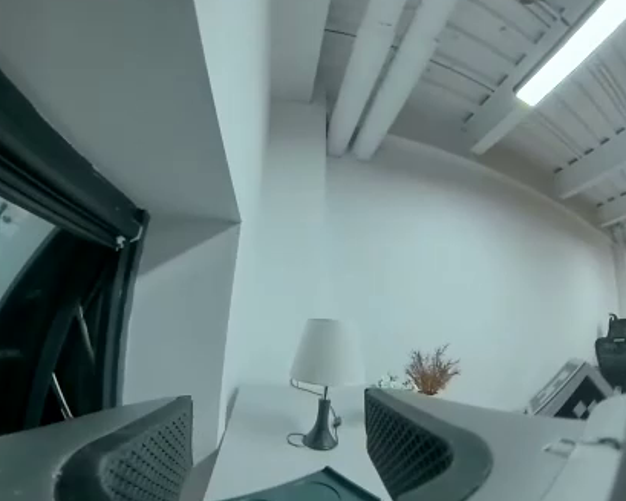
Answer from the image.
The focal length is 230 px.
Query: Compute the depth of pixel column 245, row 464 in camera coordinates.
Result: It's 37.4 cm away.
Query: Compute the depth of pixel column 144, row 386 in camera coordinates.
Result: It's 43.3 cm away.
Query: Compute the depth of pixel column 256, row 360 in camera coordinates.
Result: It's 105.6 cm away.
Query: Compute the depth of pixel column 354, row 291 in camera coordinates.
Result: It's 136.9 cm away.
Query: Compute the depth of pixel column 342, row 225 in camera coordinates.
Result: It's 148.5 cm away.
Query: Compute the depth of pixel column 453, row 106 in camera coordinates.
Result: It's 167.1 cm away.
